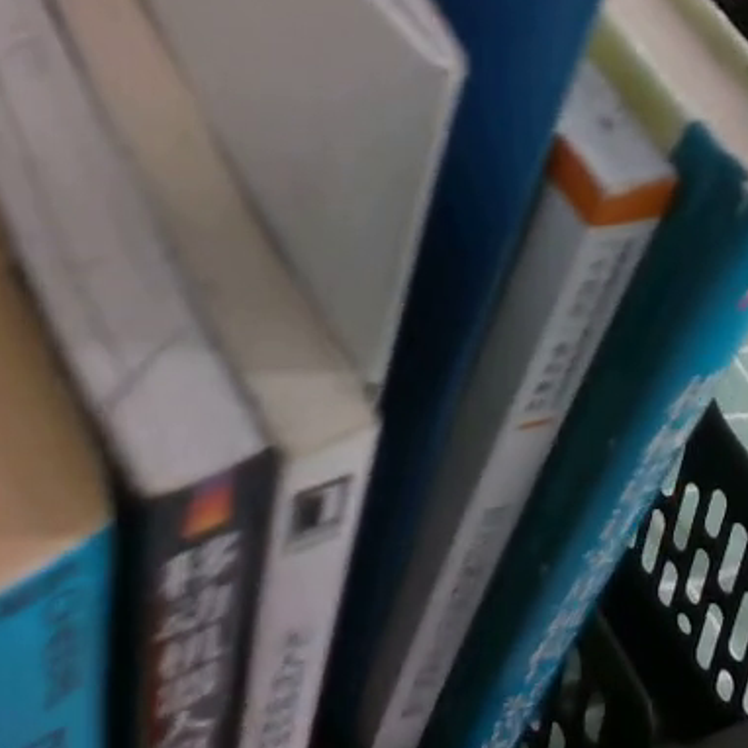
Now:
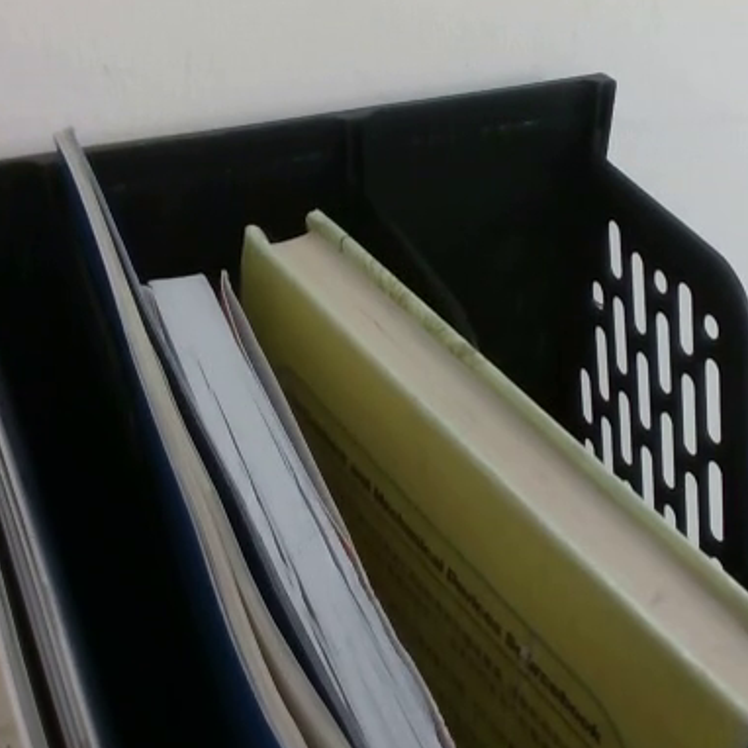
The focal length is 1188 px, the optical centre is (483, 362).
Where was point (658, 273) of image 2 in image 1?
out of view
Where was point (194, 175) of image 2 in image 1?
out of view
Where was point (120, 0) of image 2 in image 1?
out of view
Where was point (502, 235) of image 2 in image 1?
out of view
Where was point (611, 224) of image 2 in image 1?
out of view
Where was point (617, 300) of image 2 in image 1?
out of view
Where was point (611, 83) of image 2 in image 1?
out of view
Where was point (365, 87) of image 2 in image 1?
out of view
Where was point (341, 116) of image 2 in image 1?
out of view
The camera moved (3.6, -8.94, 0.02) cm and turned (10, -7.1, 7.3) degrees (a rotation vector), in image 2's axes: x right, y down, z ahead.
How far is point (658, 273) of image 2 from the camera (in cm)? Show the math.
Same point in image 1: out of view, so can't triangulate
Depth by eye ~ 39.6 cm
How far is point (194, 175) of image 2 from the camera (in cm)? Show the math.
Same point in image 1: out of view, so can't triangulate
Depth by eye ~ 35.0 cm
